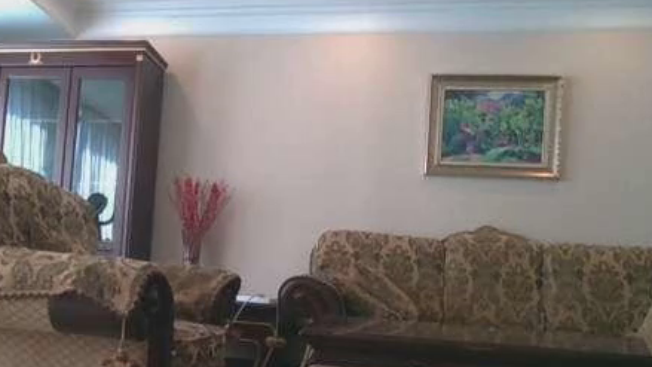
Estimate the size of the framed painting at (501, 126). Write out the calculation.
True size: about 76.9 cm
Edge pixels: (429, 124), (561, 128)
Size in the image = sqrt((561 - 429)^2 + (128 - 124)^2) = 132 px
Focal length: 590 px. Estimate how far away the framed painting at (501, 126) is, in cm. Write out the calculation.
Distance from the camera = focal length * true size / size in the image = 590 * 76.9 / 132 = 343.7 cm
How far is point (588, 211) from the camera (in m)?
3.445
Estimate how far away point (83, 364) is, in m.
1.625
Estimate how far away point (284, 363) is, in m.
3.035
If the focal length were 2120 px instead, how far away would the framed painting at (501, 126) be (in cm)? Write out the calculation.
Distance from the camera = focal length * true size / size in the image = 2120 * 76.9 / 132 = 1235.1 cm
